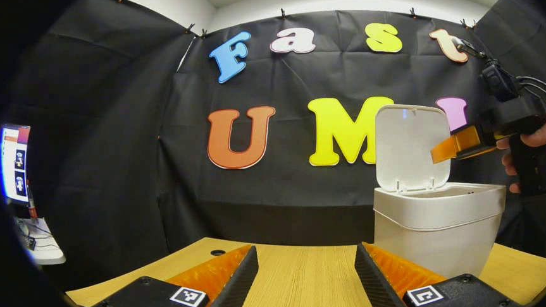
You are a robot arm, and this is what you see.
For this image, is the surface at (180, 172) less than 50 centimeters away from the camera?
No
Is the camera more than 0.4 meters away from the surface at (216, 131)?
Yes
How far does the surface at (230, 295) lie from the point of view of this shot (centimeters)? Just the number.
7.8
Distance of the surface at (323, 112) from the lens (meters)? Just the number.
0.744
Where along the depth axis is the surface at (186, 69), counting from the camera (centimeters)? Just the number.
90.5
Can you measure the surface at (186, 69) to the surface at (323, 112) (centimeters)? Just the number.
74.5
